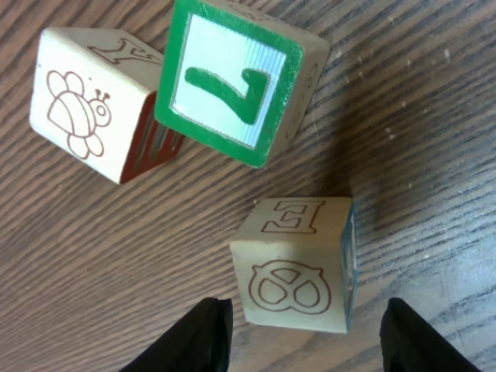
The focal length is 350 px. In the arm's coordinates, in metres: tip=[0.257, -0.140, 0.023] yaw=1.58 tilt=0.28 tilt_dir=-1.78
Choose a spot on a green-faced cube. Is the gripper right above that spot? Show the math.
Green-faced cube: pixel (244, 60)
Going straight down, the gripper lands at: (291, 316)
Error right in the image ≈ -0.010 m
Error up in the image ≈ 0.065 m
Image right, in the arm's axes = (cos(yaw), sin(yaw)) = (cos(1.58), sin(1.58)) = (-0.009, 1.000)
Image up, in the arm's axes = (-sin(yaw), cos(yaw)) = (-1.000, -0.009)
Move = error right × image right + error up × image up = -0.010 × (-0.009, 1.000) + 0.065 × (-1.000, -0.009) = (-0.065, -0.011) m
Goal = tip + move = (0.257, -0.140) + (-0.065, -0.011) = (0.192, -0.151) m
Distance to move = √((-0.065)² + (-0.011)²) = 0.066 m
Lined up (within 0.02 m)? 0.066 ≥ 0.02, so no
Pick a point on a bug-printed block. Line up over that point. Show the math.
Bug-printed block: pixel (98, 68)
Going straight down, the gripper lands at: (291, 316)
Error right in the image ≈ -0.048 m
Error up in the image ≈ 0.062 m
Image right, in the arm's axes = (cos(yaw), sin(yaw)) = (cos(1.58), sin(1.58)) = (-0.009, 1.000)
Image up, in the arm's axes = (-sin(yaw), cos(yaw)) = (-1.000, -0.009)
Move = error right × image right + error up × image up = -0.048 × (-0.009, 1.000) + 0.062 × (-1.000, -0.009) = (-0.062, -0.049) m
Goal = tip + move = (0.257, -0.140) + (-0.062, -0.049) = (0.195, -0.189) m
Distance to move = √((-0.062)² + (-0.049)²) = 0.079 m
Lined up before the move (within 0.02 m)? 0.079 ≥ 0.02, so no
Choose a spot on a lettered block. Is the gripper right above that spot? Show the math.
Lettered block: pixel (294, 240)
Going straight down, the gripper lands at: (291, 316)
Error right in the image ≈ 0.000 m
Error up in the image ≈ 0.022 m
Image right, in the arm's axes = (cos(yaw), sin(yaw)) = (cos(1.58), sin(1.58)) = (-0.009, 1.000)
Image up, in the arm's axes = (-sin(yaw), cos(yaw)) = (-1.000, -0.009)
Move = error right × image right + error up × image up = 0.000 × (-0.009, 1.000) + 0.022 × (-1.000, -0.009) = (-0.022, 0.000) m
Goal = tip + move = (0.257, -0.140) + (-0.022, 0.000) = (0.235, -0.140) m
Distance to move = √((-0.022)² + 0.000²) = 0.022 m
Lined up (within 0.02 m)? 0.022 ≥ 0.02, so no
